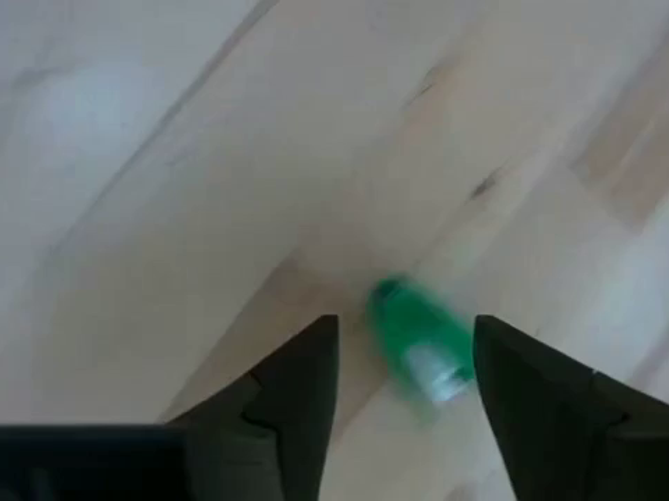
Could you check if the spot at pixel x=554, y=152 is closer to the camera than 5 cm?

nope

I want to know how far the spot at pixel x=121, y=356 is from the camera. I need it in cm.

11.8 cm

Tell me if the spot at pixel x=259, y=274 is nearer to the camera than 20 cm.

yep

